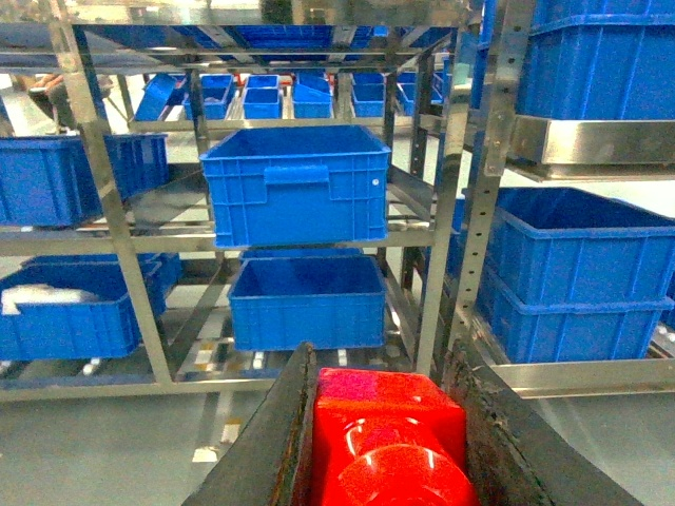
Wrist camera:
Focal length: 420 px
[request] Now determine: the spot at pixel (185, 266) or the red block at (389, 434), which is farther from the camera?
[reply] spot at pixel (185, 266)
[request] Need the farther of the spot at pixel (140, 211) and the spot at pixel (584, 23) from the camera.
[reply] spot at pixel (140, 211)
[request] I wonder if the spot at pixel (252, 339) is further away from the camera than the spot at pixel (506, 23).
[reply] yes
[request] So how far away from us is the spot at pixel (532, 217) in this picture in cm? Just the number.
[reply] 126.4
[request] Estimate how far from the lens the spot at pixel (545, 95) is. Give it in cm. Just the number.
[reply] 73.0
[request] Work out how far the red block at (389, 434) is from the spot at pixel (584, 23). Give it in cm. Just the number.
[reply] 75.4
